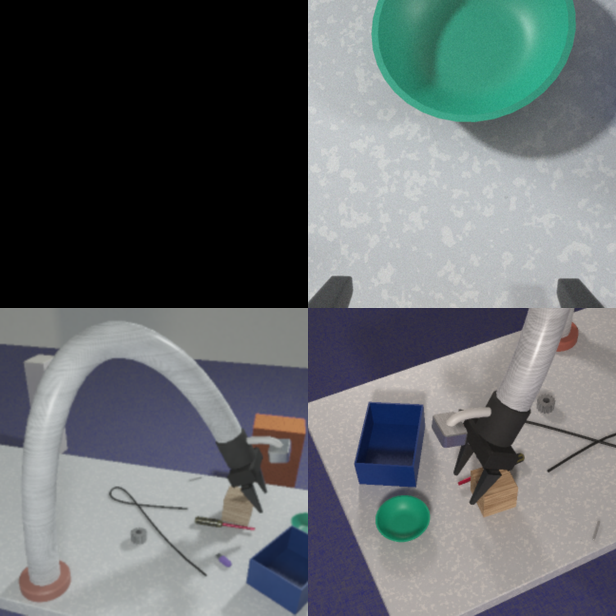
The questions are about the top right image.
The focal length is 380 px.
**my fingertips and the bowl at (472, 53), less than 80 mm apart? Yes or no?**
no

